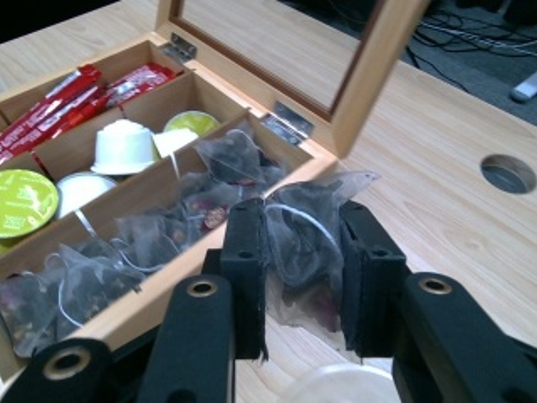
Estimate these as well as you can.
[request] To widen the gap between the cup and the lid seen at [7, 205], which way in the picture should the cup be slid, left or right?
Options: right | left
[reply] right
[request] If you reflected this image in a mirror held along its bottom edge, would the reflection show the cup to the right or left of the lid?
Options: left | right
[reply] right
